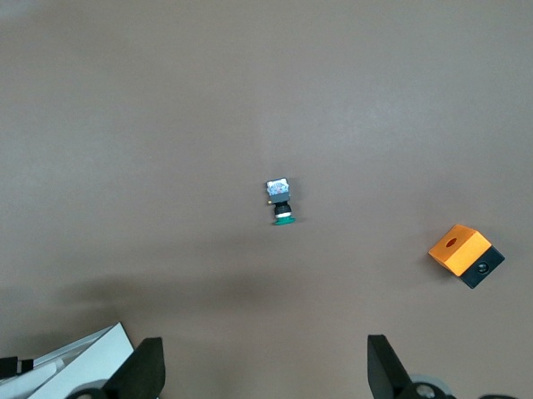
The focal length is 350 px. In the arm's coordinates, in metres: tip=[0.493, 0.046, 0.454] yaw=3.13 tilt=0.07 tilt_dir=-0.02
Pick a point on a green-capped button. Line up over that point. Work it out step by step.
Green-capped button: at (282, 203)
Where the gripper would land: (297, 219)
Gap right in the picture ≈ -0.024 m
Gap up in the picture ≈ 0.031 m
Picture right, in the arm's axes = (cos(yaw), sin(yaw)) = (cos(3.13), sin(3.13)) = (-1.000, 0.012)
Picture up, in the arm's axes = (-sin(yaw), cos(yaw)) = (-0.012, -1.000)
Move = gap right × picture right + gap up × picture up = -0.024 × (-1.000, 0.012) + 0.031 × (-0.012, -1.000) = (0.024, -0.031) m
New position = tip + move = (0.493, 0.046) + (0.024, -0.031) = (0.517, 0.015) m
Length of the move = √(0.024² + (-0.031)²) = 0.039 m
Already lined up (within 0.02 m)? 0.039 ≥ 0.02, so no
